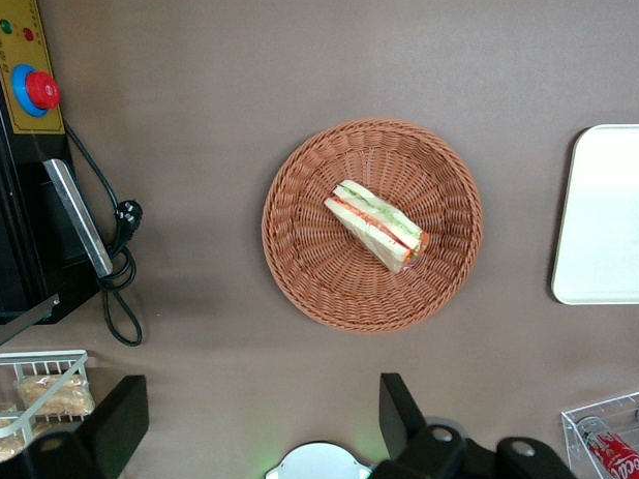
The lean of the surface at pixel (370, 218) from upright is 41 degrees.
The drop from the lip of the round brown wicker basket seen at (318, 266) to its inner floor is 4.6 cm.
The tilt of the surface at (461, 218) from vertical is 32 degrees.
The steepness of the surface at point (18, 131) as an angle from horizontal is 80 degrees.
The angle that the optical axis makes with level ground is 75 degrees.
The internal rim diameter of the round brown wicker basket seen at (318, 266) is 27.4 cm.
